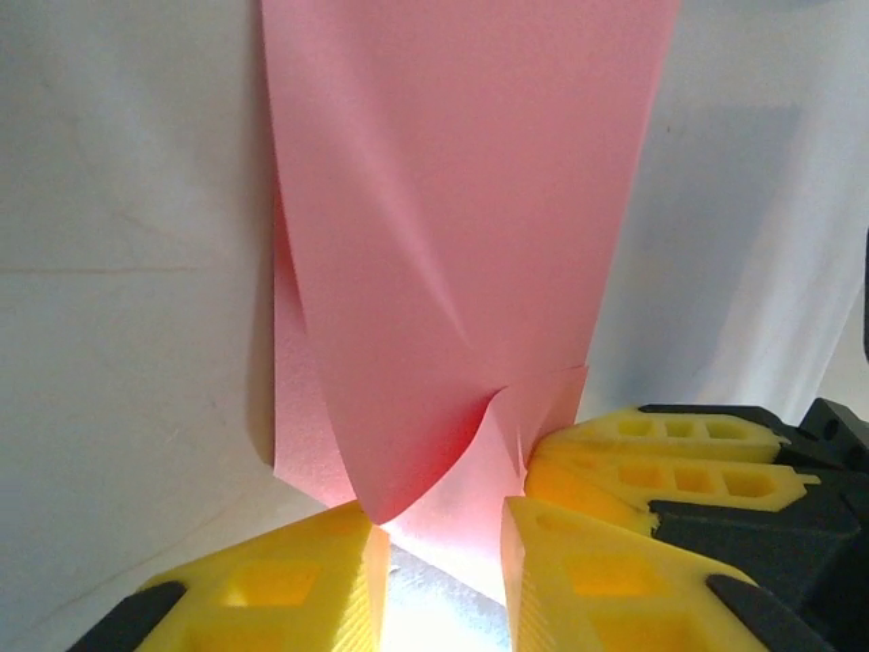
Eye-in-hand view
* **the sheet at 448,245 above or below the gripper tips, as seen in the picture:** Above.
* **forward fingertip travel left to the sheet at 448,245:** 2.9 cm.
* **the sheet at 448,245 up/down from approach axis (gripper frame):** 4.1 cm up.
